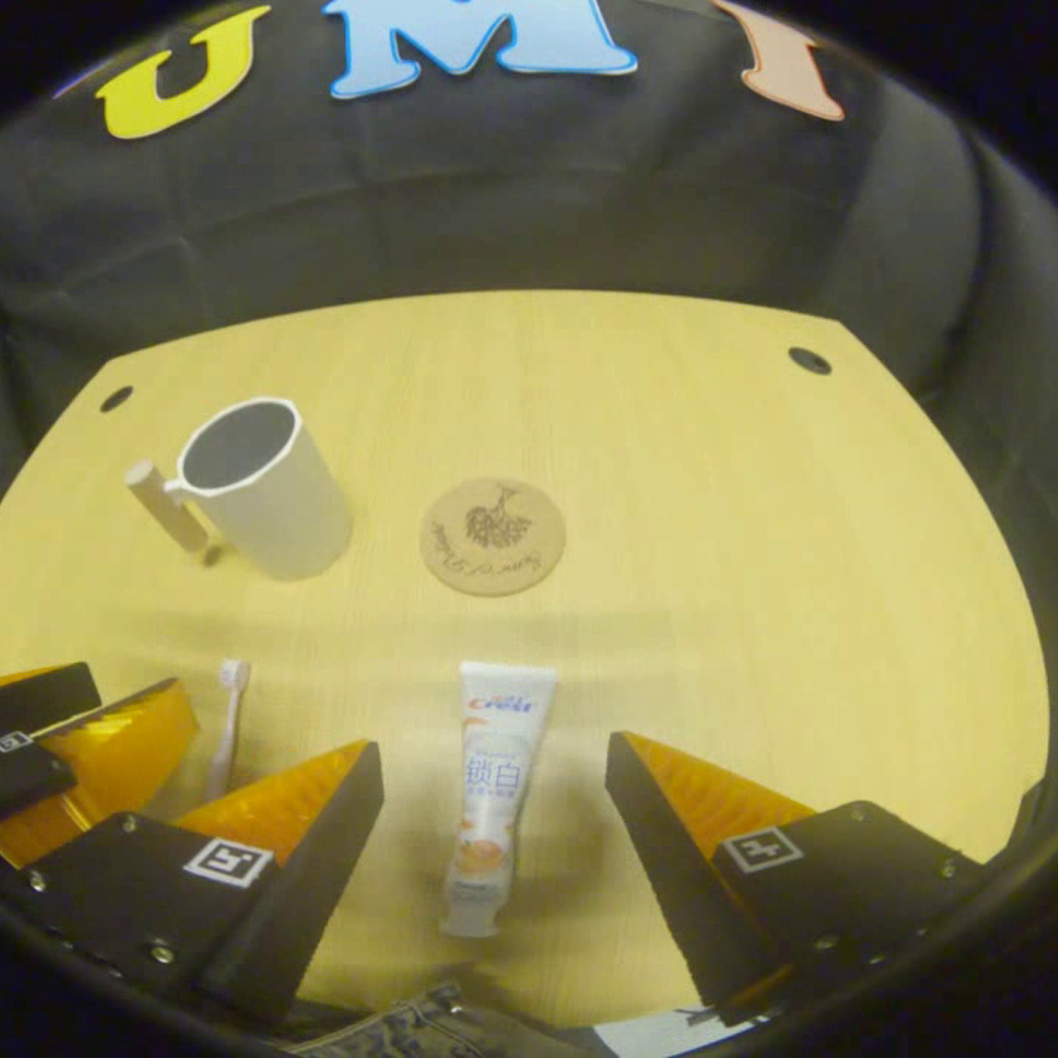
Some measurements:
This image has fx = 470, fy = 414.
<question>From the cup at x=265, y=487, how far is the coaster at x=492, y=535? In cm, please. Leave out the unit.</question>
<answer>14.1</answer>
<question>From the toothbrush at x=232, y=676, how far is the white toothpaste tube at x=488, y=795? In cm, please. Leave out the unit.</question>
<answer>16.4</answer>
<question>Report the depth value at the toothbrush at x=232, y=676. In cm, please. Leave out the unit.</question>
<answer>23.6</answer>
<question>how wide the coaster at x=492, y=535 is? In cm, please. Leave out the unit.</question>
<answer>9.0</answer>
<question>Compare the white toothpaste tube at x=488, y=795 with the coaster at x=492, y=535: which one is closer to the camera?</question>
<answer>white toothpaste tube</answer>
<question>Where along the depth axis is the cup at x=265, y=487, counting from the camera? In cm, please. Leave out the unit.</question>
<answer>21.2</answer>
